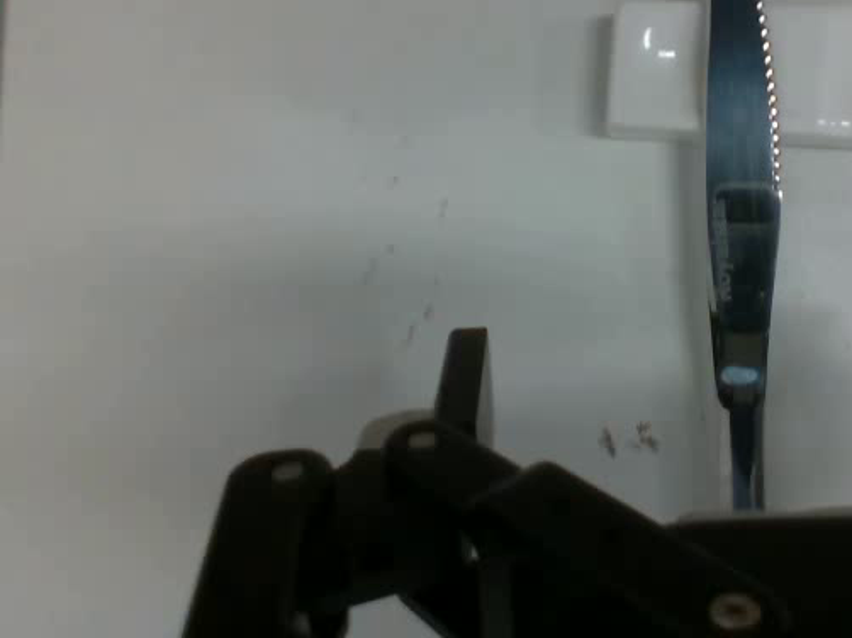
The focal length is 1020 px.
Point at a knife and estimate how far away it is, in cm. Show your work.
Location: (742, 246)
Endpoints: (706, 198), (781, 196)
Apparent size = √((781 − 706)² + (198 − 196)²) = 75 px
Actual size ≈ 1.7 cm
Depth = focal length × actual size ÷ apparent size = 1020 × 1.7 ÷ 75 = 23.1 cm
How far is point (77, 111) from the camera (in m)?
0.287
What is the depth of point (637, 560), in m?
0.100
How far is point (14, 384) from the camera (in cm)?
28.4
